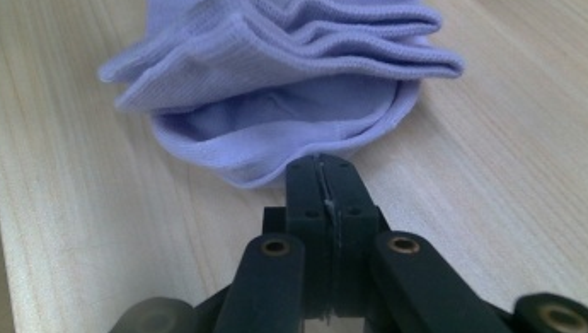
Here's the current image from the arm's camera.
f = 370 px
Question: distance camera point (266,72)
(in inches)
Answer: Roughly 4.0 inches

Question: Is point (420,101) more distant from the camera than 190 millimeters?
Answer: No

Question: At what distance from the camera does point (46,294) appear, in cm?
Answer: Roughly 11.0 centimeters

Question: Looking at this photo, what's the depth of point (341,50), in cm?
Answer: Roughly 10.3 centimeters

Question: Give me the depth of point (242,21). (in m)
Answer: Roughly 0.091 meters

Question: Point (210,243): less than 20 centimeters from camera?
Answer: Yes

